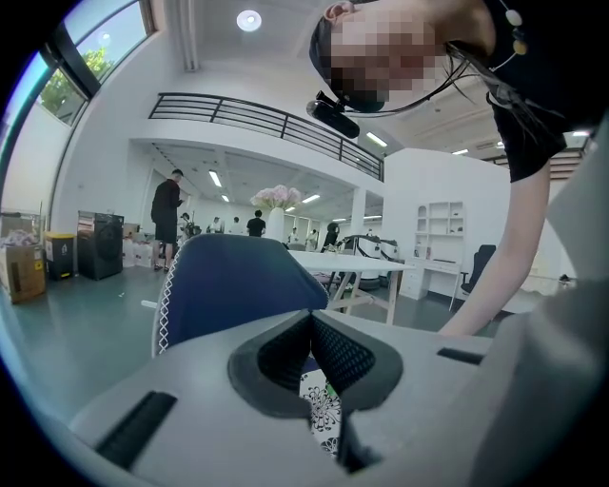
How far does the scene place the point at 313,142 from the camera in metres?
2.86

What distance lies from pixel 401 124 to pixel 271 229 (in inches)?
263.61

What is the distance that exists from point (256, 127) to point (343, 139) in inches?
83.62

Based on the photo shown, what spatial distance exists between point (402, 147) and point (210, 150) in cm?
614.7

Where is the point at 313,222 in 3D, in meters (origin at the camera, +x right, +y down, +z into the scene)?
(0.282, -0.789, 5.584)

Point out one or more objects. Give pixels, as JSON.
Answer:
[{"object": "backrest", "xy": [228, 285]}, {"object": "white table", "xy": [357, 262]}]

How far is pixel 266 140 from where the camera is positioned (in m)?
2.28

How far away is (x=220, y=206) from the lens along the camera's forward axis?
4.96 m

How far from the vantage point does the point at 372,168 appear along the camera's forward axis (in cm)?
372.5

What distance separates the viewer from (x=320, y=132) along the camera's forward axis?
2894mm

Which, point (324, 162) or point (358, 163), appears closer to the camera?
point (324, 162)

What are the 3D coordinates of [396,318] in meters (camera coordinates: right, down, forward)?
(1.133, 0.962, 1.509)

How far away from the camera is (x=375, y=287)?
2.52 metres

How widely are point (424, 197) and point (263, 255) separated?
11.643 ft

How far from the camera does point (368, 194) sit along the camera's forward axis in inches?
140.70

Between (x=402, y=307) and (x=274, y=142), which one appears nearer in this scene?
(x=402, y=307)

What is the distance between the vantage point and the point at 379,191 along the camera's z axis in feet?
11.50

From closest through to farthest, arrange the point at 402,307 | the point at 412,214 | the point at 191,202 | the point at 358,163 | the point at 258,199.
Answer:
the point at 258,199, the point at 402,307, the point at 412,214, the point at 358,163, the point at 191,202
